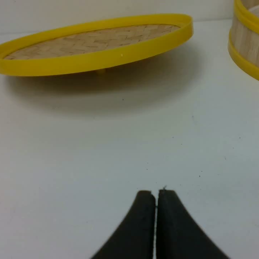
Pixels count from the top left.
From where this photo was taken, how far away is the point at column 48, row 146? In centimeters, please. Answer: About 33 cm
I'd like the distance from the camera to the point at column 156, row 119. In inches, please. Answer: About 14 in
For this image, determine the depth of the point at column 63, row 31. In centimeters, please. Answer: About 52 cm
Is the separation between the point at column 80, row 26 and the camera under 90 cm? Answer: Yes
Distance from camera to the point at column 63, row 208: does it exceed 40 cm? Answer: No
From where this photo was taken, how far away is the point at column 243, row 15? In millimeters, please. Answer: About 418 mm
